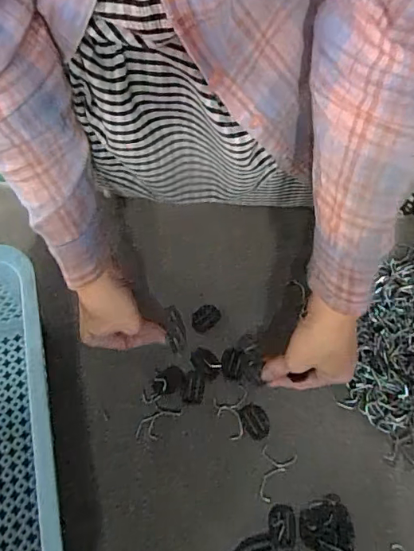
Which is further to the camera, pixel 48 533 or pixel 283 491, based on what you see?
pixel 283 491

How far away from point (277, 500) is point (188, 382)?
0.142 m

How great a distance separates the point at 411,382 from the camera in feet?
1.676

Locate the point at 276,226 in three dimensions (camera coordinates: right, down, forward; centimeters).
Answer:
(8.6, -6.1, 59.9)

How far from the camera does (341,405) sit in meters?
0.514

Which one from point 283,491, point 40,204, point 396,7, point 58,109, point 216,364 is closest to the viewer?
point 396,7

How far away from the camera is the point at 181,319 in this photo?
55.6cm

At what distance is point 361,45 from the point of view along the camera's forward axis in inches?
10.31

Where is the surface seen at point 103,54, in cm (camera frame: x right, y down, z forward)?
(-7.4, -15.9, 33.7)

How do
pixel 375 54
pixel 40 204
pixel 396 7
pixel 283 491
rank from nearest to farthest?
pixel 396 7
pixel 375 54
pixel 40 204
pixel 283 491

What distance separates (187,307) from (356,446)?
0.228 meters

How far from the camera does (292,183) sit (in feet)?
1.775

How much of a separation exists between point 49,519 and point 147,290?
0.259 meters

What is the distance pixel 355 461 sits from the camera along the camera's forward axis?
492 millimetres

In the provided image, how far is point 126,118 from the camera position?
362 mm

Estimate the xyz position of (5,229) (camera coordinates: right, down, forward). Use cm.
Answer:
(-26.2, -6.1, 62.2)

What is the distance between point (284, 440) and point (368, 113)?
339 millimetres

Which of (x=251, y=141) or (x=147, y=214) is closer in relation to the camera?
(x=251, y=141)

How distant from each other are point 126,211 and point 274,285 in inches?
7.99

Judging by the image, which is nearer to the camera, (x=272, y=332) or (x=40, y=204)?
(x=40, y=204)

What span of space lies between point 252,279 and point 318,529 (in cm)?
26.1

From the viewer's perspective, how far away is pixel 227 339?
55.0cm

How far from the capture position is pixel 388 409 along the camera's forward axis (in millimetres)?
506
